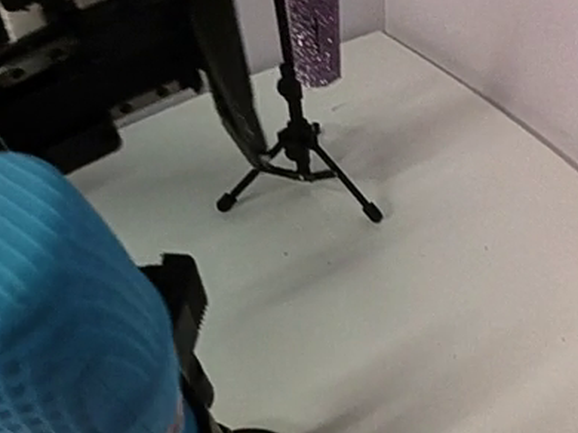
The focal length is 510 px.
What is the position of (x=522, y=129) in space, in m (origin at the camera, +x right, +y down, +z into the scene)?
(0.316, -0.116, 0.634)

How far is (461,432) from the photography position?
384 mm

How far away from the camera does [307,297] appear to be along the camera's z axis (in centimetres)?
49.2

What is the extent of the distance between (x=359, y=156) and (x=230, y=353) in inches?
11.66

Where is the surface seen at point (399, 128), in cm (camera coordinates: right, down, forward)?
(14.6, -11.5, 65.6)

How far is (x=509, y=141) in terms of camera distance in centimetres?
62.0

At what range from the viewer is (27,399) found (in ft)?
0.19

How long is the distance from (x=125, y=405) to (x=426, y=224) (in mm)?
499

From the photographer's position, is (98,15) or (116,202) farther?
(116,202)

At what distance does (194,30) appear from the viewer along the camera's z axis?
192 mm

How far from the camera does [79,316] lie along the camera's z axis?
2.42 inches

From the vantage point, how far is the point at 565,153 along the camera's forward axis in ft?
2.02

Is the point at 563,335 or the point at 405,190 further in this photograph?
the point at 405,190

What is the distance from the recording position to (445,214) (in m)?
0.55

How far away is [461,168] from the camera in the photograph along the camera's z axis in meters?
0.59

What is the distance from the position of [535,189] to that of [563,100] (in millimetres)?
134

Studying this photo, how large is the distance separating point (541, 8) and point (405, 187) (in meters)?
0.29

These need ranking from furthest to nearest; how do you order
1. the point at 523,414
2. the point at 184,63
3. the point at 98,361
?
the point at 523,414 → the point at 184,63 → the point at 98,361

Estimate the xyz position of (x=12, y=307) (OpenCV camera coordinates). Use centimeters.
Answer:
(-3.2, 1.1, 5.3)

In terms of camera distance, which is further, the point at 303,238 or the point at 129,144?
the point at 129,144

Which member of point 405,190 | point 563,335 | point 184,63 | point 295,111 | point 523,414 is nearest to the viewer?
point 184,63

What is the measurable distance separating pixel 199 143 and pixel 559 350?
501mm

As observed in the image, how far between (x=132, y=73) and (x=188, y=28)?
0.04 m
